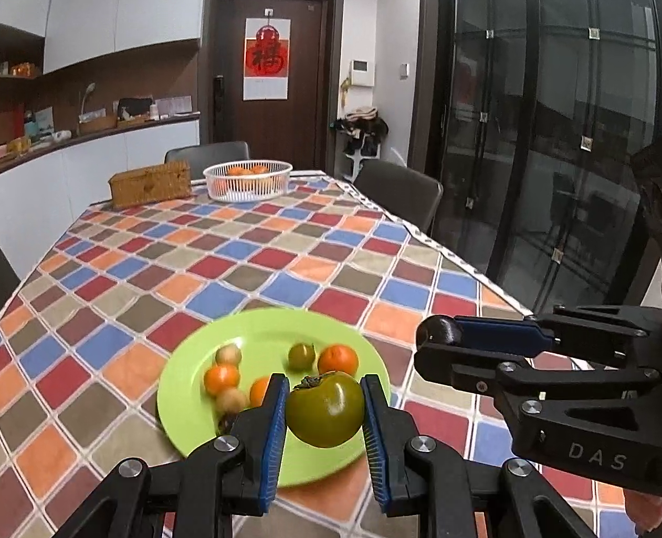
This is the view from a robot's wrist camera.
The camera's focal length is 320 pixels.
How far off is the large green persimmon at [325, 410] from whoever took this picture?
3.8 in

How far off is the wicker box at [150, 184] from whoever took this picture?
32.3 in

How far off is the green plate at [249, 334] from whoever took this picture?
13.7 in

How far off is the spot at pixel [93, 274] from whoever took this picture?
18.7 in

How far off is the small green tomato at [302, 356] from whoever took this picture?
12.1 in

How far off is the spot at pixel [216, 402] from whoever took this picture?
9.8 in

